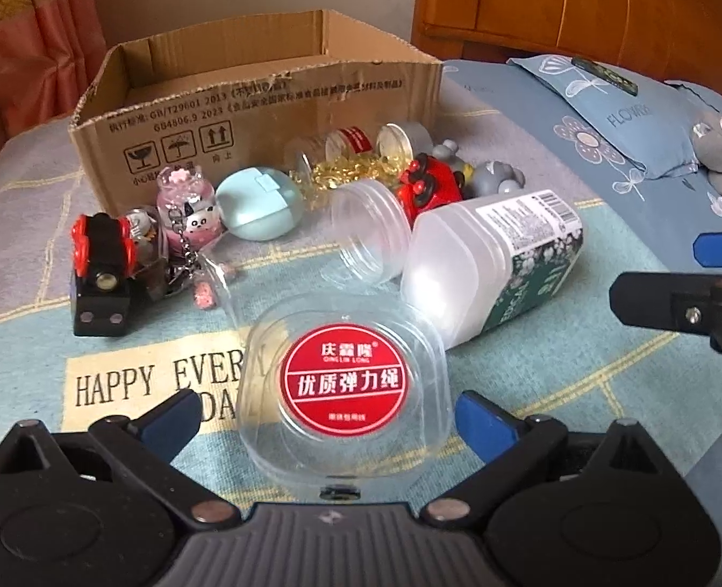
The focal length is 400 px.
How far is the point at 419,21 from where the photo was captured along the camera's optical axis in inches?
28.66

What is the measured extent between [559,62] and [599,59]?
311mm

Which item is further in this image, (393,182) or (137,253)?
(393,182)

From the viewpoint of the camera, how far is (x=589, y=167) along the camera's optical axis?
1.770ft

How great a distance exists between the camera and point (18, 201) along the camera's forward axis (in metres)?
0.237

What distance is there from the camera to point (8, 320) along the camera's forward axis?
0.172 meters

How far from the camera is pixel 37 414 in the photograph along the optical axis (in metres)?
0.143

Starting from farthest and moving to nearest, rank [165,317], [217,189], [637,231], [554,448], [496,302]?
[637,231], [217,189], [165,317], [496,302], [554,448]

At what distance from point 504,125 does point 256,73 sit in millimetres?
265

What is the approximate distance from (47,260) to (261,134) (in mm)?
166

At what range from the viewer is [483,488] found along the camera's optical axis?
6.6 centimetres

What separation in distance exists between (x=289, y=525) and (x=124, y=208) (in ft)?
0.782

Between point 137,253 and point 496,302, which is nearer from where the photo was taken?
point 496,302

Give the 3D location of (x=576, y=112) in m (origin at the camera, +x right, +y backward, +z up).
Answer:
(0.440, -0.664, 0.362)

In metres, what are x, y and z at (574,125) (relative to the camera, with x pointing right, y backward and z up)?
(0.406, -0.630, 0.313)

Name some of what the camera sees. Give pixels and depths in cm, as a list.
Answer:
- woven cloth (13,217): 22.5 cm

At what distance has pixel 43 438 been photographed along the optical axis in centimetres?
6.7

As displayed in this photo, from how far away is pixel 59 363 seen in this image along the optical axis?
0.163 meters
